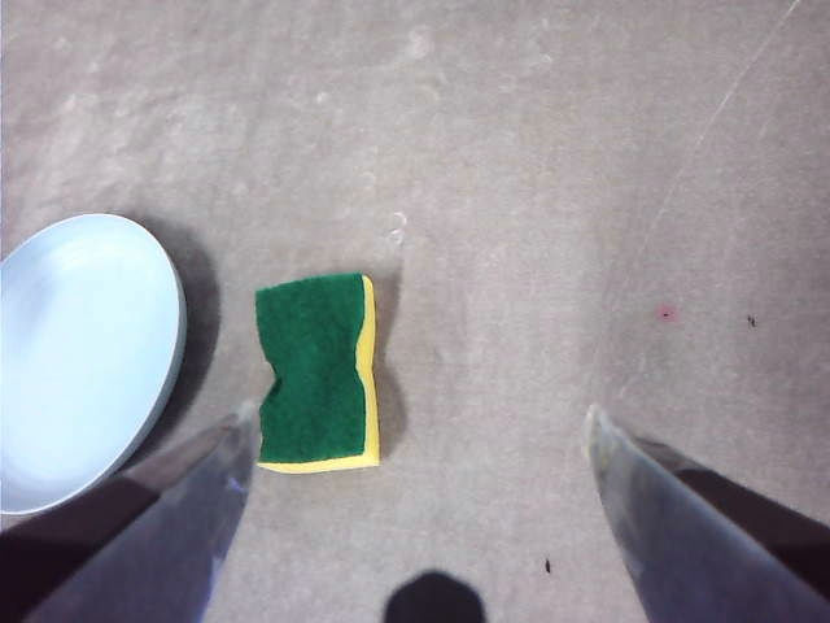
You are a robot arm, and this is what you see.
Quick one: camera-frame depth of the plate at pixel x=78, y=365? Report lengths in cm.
39.5
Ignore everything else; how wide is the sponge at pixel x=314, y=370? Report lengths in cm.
5.4
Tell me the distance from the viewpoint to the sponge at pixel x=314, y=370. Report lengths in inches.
12.0
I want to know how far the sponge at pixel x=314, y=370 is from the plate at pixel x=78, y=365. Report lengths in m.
0.196
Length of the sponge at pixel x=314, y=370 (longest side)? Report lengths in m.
0.103
